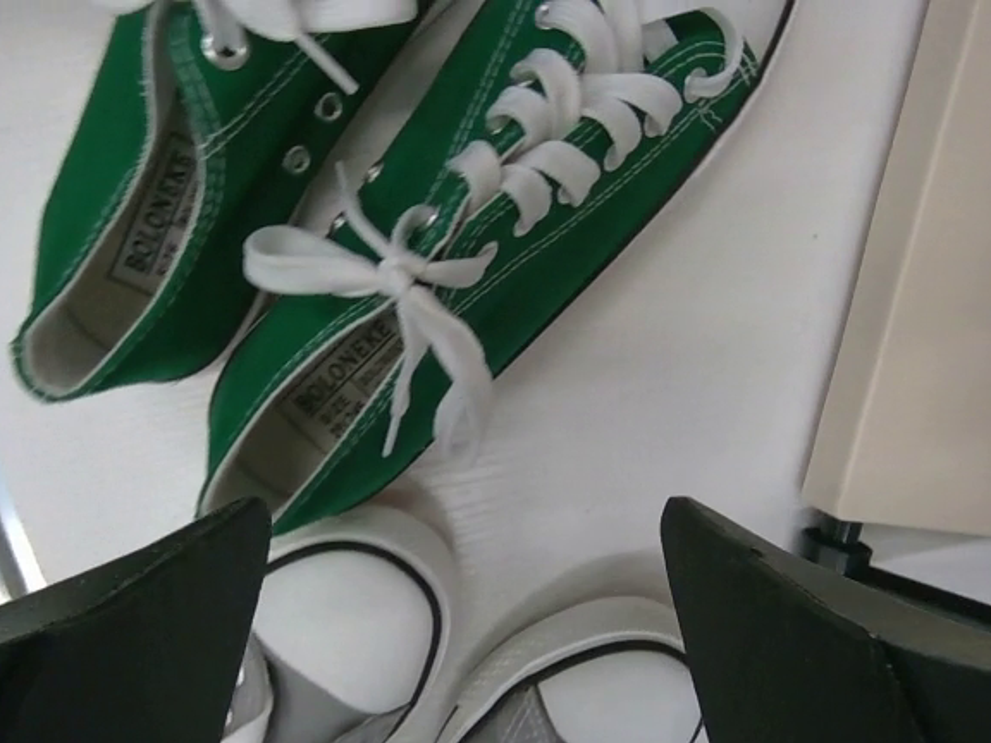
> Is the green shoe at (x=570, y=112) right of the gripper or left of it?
Right.
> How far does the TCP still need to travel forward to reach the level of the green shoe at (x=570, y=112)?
Approx. 9.0 cm.
